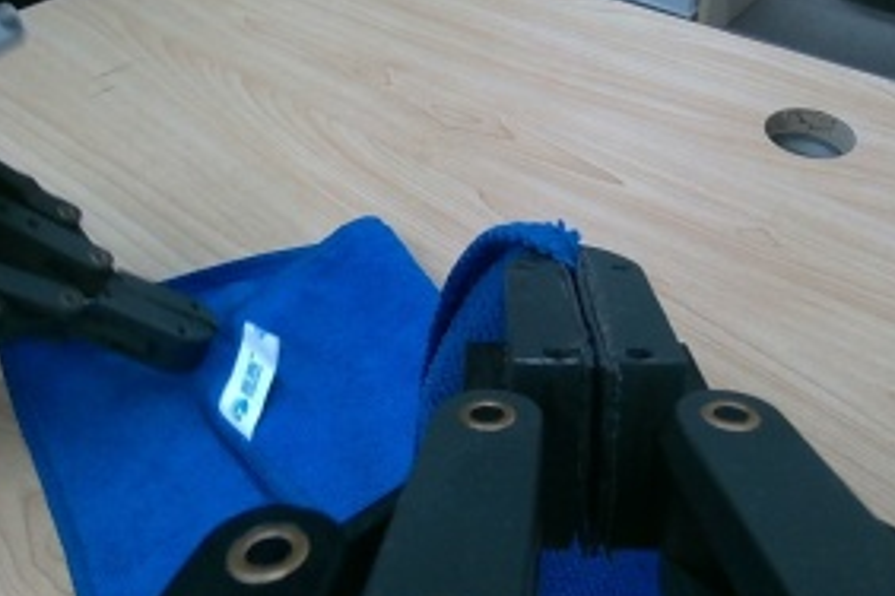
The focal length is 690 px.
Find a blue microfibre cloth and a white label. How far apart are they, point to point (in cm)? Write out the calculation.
Blue microfibre cloth: at (150, 467), depth ≈ 25.0 cm
White label: at (249, 385), depth ≈ 26.7 cm
Difference in the image plane ≈ 4.0 cm
Depth difference = 26.7 - 25.0 = 1.7 cm
Distance = √(difference in the image plane² + depth difference²) = √(4.0² + 1.7²) = 4.3 cm
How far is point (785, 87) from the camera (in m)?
0.427
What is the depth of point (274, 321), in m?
0.288
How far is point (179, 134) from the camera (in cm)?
40.7
